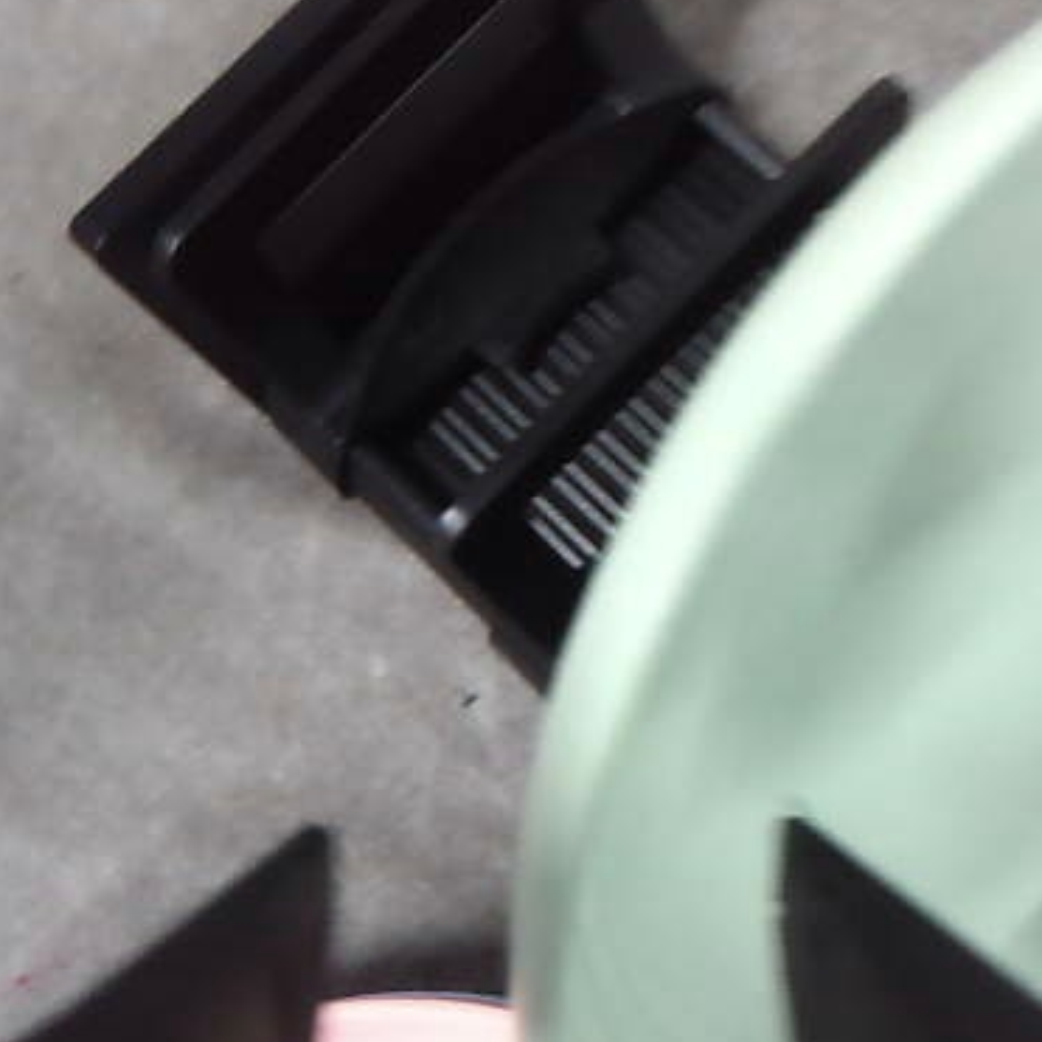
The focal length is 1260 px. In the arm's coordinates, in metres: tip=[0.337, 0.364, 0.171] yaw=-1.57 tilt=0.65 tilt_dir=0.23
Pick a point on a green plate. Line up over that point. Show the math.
Green plate: pixel (975, 622)
Where the gripper would land: (557, 864)
Offset right in the image ≈ 0.049 m
Offset up in the image ≈ 0.033 m
Image right, in the arm's axes = (cos(yaw), sin(yaw)) = (cos(-1.57), sin(-1.57)) = (0.001, -1.000)
Image up, in the arm's axes = (-sin(yaw), cos(yaw)) = (1.000, 0.001)
Move = offset right × image right + offset up × image up = 0.049 × (0.001, -1.000) + 0.033 × (1.000, 0.001) = (0.033, -0.049) m
New position = tip + move = (0.337, 0.364) + (0.033, -0.049) = (0.370, 0.315) m
Length of the move = √(0.033² + (-0.049)²) = 0.059 m
Lined up to begin with (within 0.02 m)? 0.059 ≥ 0.02, so no
